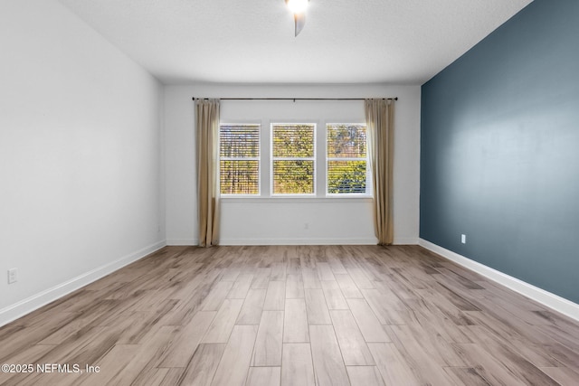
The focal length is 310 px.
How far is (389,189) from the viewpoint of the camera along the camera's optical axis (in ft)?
18.3

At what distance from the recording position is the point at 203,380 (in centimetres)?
167

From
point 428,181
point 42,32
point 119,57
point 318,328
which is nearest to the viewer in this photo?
point 318,328

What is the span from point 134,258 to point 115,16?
121 inches

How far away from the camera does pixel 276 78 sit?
5.21 meters

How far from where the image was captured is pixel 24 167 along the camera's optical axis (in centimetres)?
261

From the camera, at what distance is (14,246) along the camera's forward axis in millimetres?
2514

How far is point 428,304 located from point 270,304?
1.41 m

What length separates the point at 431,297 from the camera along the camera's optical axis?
9.70 feet

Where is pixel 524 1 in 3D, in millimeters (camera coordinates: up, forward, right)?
(1845, 3016, 2258)

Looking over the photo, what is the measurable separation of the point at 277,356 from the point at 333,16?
3210 millimetres

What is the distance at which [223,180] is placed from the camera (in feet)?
18.8

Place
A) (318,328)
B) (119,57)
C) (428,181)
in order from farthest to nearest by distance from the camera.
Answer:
(428,181) > (119,57) > (318,328)

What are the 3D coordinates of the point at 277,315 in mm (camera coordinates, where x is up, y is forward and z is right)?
(-997, 2541, -99)

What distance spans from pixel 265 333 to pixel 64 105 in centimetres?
289

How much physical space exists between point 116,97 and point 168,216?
2.32m

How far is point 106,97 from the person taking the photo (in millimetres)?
3807

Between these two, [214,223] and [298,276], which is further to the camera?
[214,223]

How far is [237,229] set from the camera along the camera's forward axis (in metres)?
5.70

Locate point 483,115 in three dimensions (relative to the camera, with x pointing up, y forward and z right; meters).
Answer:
(0.94, 3.80, 2.35)

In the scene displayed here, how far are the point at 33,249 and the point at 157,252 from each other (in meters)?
2.45

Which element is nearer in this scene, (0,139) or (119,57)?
(0,139)

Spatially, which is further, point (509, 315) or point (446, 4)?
point (446, 4)
